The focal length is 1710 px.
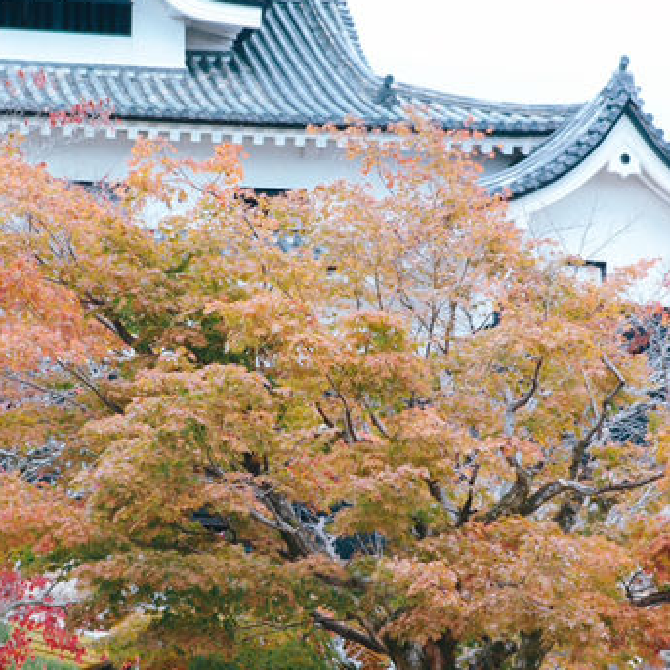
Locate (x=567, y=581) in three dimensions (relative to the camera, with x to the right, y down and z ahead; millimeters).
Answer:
(1792, 1898, 13276)

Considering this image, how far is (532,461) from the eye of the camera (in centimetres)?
1477

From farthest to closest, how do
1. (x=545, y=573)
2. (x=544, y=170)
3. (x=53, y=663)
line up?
(x=544, y=170), (x=53, y=663), (x=545, y=573)

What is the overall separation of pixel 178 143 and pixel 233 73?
3250mm

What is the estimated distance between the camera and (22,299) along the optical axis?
14.7 m

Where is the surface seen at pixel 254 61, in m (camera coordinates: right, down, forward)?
(-1.49, -5.08, 31.64)

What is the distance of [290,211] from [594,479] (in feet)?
12.0

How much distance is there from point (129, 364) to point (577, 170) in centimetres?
1309

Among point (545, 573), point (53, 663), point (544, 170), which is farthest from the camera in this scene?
point (544, 170)

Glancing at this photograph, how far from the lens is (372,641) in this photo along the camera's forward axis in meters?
15.6

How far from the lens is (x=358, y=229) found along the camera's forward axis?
15.5 metres

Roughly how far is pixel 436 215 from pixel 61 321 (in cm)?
350

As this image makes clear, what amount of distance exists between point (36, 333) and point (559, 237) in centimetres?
1370

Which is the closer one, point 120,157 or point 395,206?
point 395,206

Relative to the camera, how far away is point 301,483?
14299mm

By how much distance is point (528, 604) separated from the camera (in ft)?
43.5

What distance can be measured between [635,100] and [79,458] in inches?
549

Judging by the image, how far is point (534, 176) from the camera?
26193 millimetres

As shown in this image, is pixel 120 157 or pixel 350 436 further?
pixel 120 157

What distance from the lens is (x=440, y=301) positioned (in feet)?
51.2

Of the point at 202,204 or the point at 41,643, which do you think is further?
the point at 41,643

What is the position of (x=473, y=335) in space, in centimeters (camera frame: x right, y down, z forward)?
(127, 0, 1567)

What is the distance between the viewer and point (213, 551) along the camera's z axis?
14.9 m
